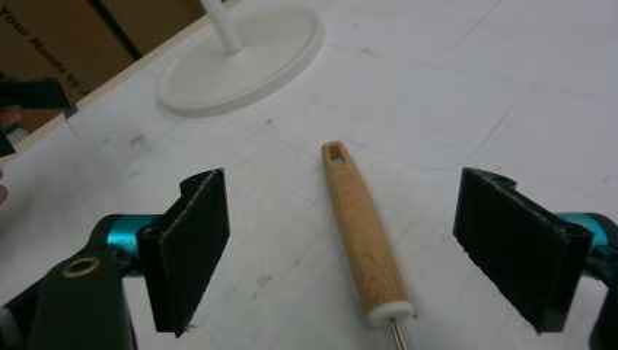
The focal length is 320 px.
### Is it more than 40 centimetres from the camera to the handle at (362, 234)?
No

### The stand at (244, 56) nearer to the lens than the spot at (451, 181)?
No

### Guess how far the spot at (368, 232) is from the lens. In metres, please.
Approx. 0.161 metres

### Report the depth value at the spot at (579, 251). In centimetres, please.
Approx. 6.3 centimetres

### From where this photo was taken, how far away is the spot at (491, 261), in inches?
Approx. 3.4 inches

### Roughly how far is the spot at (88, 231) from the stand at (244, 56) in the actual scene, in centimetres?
Approx. 23.5 centimetres

